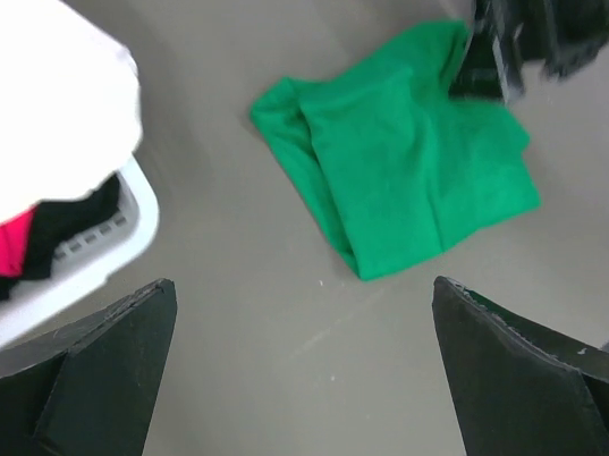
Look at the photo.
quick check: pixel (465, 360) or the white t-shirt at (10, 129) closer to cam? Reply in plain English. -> Between pixel (465, 360) and the white t-shirt at (10, 129), the one that comes first in depth is pixel (465, 360).
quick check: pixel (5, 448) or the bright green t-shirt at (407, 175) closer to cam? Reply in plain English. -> Between pixel (5, 448) and the bright green t-shirt at (407, 175), the one that comes first in depth is pixel (5, 448).
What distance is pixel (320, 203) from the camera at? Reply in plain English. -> The distance between the lens and pixel (320, 203) is 432 millimetres.
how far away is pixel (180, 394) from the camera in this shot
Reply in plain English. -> From the viewpoint of this photo, pixel (180, 394) is 415 millimetres away.
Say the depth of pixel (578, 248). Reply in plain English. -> The range from the camera to pixel (578, 248) is 462 millimetres.
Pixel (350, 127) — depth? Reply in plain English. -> From the lens, pixel (350, 127) is about 409 millimetres away.
